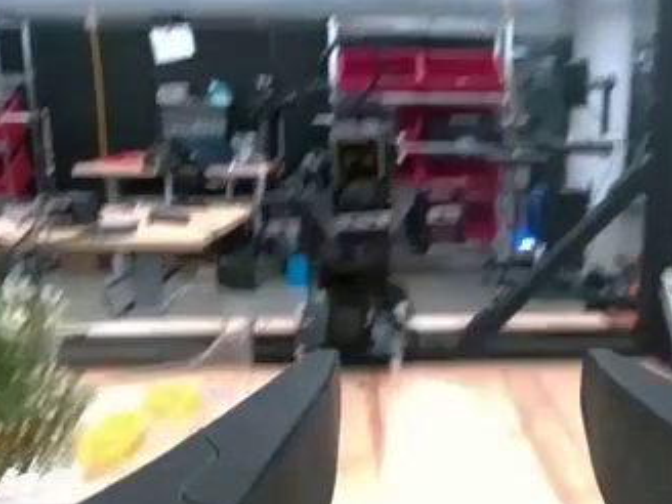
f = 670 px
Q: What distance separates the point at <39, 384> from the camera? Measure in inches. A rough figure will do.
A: 15 in
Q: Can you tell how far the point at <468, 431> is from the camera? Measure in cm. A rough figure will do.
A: 59 cm
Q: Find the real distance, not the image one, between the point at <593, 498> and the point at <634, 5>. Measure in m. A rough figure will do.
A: 4.35 m
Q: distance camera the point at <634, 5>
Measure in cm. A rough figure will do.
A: 407 cm
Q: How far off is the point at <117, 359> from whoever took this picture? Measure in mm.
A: 788 mm
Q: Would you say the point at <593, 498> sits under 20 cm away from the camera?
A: No
